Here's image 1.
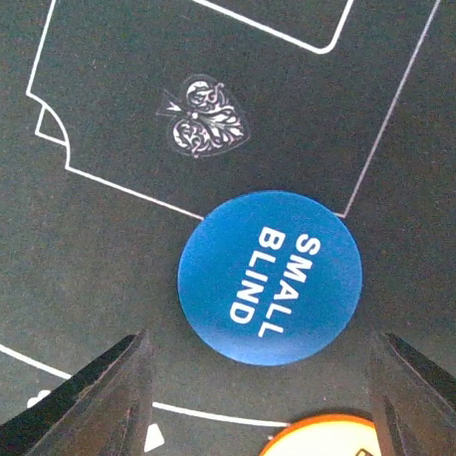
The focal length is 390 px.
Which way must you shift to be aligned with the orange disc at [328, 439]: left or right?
right

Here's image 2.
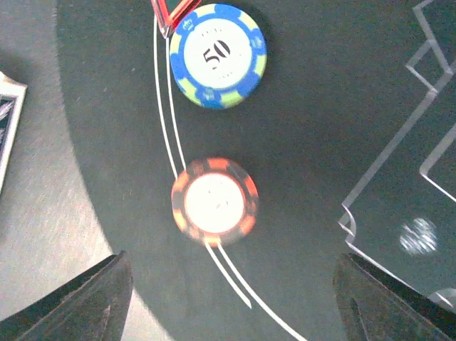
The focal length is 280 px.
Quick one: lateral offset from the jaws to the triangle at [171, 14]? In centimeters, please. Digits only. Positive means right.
-2.7

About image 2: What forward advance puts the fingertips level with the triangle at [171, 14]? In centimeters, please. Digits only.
6.6

